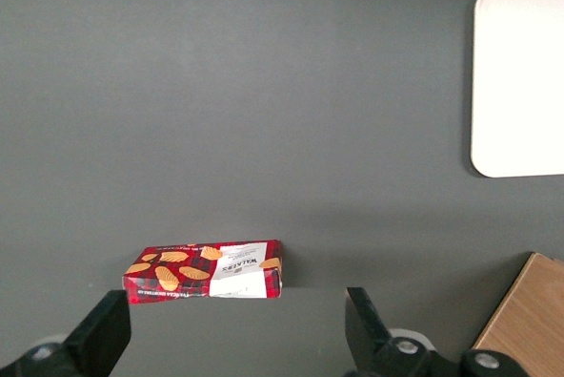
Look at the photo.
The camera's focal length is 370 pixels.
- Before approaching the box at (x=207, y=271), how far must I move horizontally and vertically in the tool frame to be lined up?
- Left by 62 millimetres, then down by 138 millimetres.
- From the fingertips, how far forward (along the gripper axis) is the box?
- 329 millimetres.
